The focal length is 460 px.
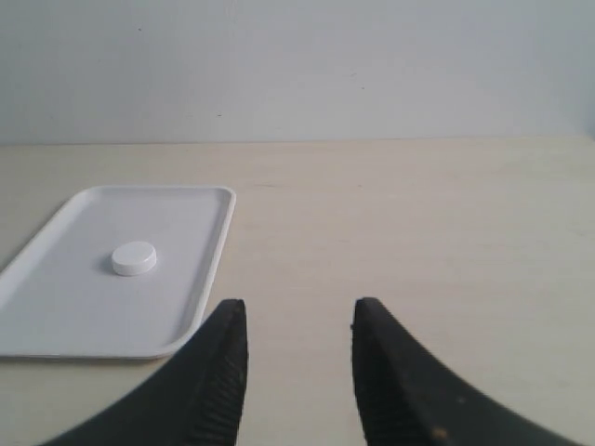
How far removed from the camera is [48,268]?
0.44 m

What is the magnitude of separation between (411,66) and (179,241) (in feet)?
1.27

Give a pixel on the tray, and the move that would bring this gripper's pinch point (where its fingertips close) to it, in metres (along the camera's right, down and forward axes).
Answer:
(200,280), offset (-0.089, 0.035, 0.297)

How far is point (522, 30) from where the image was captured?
596mm

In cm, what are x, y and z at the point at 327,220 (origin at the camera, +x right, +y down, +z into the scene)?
(3.5, 1.7, 50.3)

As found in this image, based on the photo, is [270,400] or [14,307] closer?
[270,400]

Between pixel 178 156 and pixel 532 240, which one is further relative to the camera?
pixel 178 156

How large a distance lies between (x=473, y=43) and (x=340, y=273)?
382 mm

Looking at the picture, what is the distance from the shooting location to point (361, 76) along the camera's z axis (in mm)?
634

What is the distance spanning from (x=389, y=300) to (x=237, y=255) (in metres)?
0.15

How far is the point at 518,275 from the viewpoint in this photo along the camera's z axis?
0.42 meters

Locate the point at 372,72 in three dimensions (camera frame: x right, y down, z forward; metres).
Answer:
(0.104, -0.181, 0.631)

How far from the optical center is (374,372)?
3.74 inches

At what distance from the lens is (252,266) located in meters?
0.44

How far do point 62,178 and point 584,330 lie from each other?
23.36 inches

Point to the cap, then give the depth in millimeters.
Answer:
(135, 257), 433 millimeters

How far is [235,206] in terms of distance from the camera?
1.741ft

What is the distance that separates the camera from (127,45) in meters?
0.61

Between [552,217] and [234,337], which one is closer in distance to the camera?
[234,337]
